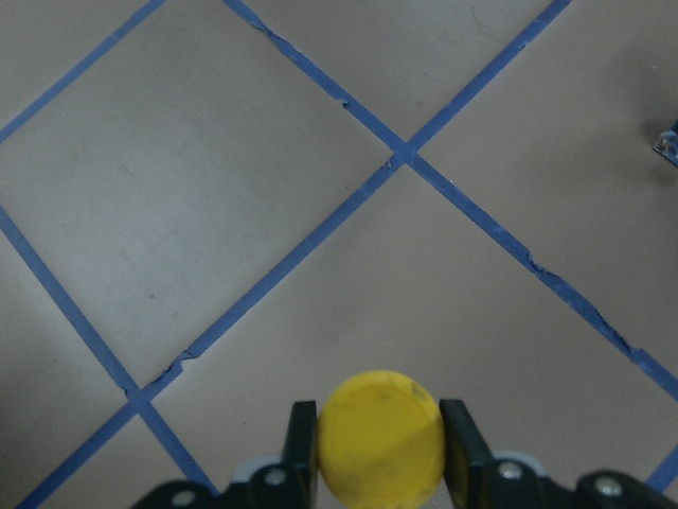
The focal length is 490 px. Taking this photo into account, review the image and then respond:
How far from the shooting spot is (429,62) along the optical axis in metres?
0.351

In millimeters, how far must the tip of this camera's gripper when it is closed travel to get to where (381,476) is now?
21

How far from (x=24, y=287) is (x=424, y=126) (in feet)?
1.003

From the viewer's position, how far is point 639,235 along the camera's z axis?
30.3 cm

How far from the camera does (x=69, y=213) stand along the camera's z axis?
0.359 meters

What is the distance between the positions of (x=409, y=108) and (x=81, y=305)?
0.877 feet

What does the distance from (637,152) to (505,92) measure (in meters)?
0.093

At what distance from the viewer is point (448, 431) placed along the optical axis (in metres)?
0.145

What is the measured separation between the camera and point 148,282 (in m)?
0.338

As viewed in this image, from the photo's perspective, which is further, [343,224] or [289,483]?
[343,224]

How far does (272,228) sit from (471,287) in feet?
0.452

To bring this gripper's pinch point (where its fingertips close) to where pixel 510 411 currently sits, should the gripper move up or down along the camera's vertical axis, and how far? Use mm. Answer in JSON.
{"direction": "down", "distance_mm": 34}

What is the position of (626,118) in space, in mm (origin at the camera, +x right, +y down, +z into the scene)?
(186, -88, 322)

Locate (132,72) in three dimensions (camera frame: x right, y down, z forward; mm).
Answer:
(-166, -140, 383)

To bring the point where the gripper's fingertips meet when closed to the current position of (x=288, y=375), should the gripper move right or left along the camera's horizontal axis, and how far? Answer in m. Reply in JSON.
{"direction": "left", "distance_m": 0.047}

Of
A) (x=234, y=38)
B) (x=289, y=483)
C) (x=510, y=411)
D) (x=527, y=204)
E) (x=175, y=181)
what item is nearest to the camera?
(x=289, y=483)

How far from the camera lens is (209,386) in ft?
1.033

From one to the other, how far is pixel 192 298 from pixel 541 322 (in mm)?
226

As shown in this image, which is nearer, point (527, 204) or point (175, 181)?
point (527, 204)

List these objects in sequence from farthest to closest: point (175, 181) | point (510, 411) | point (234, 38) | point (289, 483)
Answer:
point (234, 38) > point (175, 181) > point (510, 411) > point (289, 483)

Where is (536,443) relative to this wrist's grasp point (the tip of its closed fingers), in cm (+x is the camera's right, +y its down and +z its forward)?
(9.9, 5.1, 12.2)

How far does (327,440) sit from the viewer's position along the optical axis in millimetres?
142

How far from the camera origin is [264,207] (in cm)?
34.0

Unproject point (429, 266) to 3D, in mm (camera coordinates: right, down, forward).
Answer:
(54, 10, 315)

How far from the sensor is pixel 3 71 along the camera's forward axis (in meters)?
0.400

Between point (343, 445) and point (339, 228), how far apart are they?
0.660ft

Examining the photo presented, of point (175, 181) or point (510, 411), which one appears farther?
point (175, 181)
